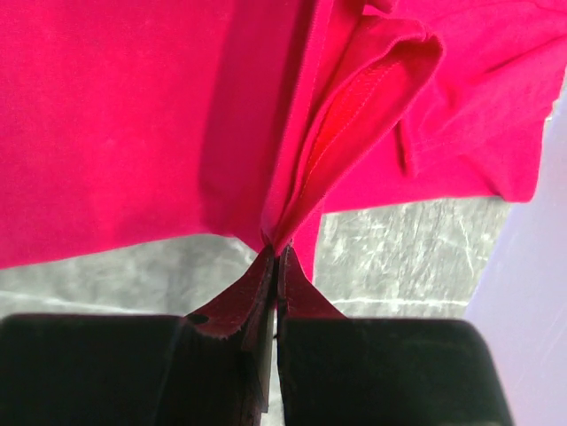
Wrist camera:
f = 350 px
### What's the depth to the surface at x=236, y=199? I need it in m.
0.183 m

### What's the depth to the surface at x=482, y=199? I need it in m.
0.361 m

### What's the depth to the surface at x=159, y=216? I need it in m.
0.180 m

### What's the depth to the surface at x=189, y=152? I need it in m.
0.175 m

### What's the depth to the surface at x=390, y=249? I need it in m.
0.316 m

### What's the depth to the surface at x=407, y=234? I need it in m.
0.320 m

